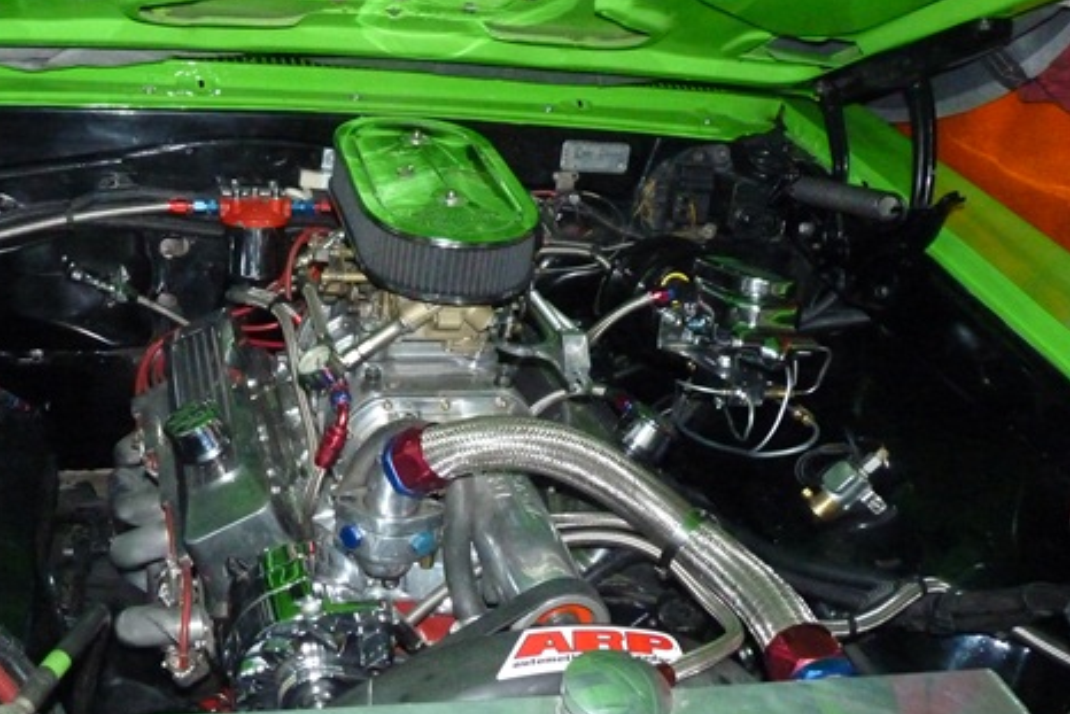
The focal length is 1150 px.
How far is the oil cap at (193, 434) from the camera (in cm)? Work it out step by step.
Edges: (183, 406), (212, 463)
Real span ≈ 6.3 cm
Span in the image = sqrt((212 - 183)^2 + (463 - 406)^2) = 64 px
Distance = focal length * real span / span in the image = 1150 * 6.3 / 64 = 113.2 cm
